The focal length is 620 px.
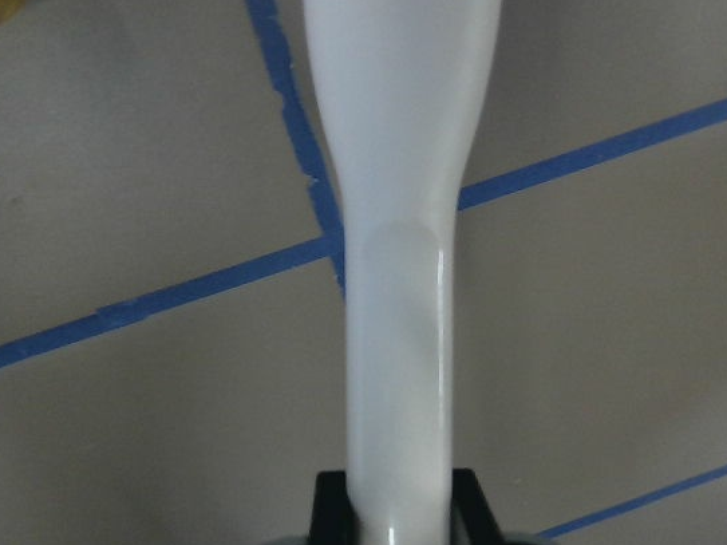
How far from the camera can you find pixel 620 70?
10.04 inches

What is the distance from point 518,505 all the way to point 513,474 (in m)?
0.029

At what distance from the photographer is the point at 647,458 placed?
15.12 inches

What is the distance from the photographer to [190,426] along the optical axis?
293 mm

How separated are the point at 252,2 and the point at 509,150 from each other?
11.8cm

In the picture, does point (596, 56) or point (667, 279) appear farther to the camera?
point (667, 279)

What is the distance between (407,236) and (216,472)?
0.749 feet

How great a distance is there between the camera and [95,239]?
238mm

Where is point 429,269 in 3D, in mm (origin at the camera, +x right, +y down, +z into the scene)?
(14, -1, 129)

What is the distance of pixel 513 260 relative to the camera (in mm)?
288

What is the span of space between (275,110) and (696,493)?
376 millimetres

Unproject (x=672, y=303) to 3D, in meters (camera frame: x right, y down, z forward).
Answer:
(0.160, 0.016, 0.324)

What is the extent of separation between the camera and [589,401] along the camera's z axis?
1.136 ft

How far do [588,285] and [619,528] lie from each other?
0.205m

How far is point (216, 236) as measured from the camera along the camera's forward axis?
24.9 centimetres

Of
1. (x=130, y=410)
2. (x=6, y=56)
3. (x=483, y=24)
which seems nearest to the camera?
(x=483, y=24)

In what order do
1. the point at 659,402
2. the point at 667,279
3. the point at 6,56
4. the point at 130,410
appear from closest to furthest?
the point at 6,56 < the point at 130,410 < the point at 667,279 < the point at 659,402

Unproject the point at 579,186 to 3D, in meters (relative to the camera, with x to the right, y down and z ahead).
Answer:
(0.095, -0.038, 0.278)

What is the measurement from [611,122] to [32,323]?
9.99 inches

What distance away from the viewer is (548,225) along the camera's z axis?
0.930 ft

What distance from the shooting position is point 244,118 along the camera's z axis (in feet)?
0.753

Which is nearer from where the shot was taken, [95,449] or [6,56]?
[6,56]

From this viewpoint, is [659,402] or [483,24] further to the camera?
[659,402]
